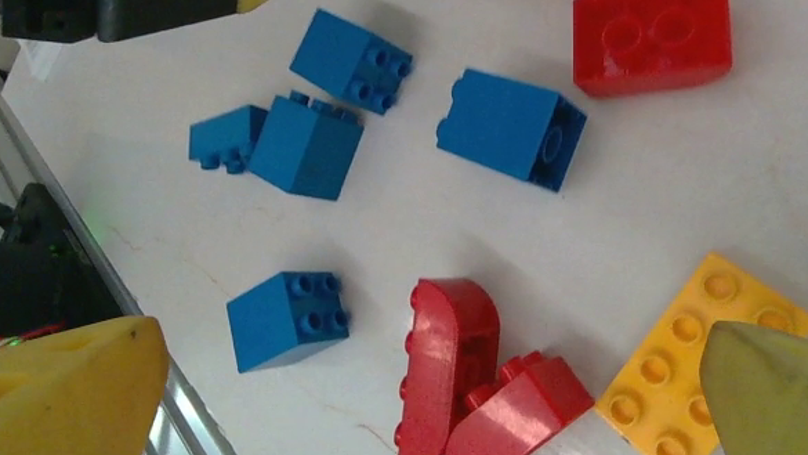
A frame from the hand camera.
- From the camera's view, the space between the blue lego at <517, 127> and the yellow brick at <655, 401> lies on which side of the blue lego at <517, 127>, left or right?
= right
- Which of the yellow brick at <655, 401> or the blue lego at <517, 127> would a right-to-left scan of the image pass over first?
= the yellow brick
